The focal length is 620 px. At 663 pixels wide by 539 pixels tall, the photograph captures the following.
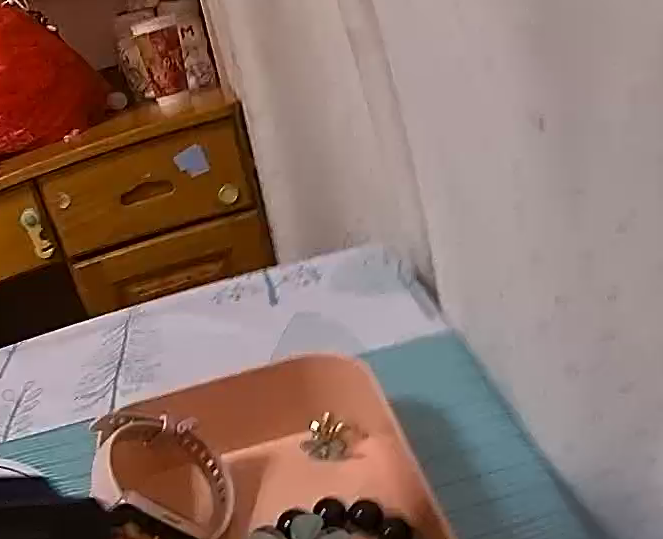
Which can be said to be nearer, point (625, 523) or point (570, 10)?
point (570, 10)

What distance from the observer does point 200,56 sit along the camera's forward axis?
3.756 ft

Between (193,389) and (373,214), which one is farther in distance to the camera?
(373,214)

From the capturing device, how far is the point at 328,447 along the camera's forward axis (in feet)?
0.912

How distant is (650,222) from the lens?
192mm

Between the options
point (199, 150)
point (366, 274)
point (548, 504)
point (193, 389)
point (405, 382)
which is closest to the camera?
point (548, 504)

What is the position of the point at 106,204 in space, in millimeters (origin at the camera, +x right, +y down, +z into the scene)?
(-360, -117, 948)

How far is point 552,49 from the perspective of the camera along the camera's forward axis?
0.184 metres

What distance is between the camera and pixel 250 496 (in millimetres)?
266

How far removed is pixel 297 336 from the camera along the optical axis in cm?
39.0

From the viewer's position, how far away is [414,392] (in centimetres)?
31.9

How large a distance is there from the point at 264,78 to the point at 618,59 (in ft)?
1.619

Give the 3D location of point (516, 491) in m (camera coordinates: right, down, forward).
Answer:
(0.082, 0.093, 0.244)

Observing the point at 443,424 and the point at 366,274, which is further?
the point at 366,274

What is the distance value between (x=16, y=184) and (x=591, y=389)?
0.930 m

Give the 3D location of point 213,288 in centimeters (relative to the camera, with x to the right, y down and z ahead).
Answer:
(-9.4, 1.4, 48.2)

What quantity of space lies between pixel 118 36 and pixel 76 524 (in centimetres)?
133.1

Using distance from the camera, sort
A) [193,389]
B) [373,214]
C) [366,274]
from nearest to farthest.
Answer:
1. [193,389]
2. [366,274]
3. [373,214]

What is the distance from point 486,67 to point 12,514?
0.204m

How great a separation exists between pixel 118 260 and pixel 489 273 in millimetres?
829

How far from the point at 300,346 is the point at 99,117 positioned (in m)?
0.963

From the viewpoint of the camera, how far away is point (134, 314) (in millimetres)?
469

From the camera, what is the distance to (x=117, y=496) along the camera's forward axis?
209 mm
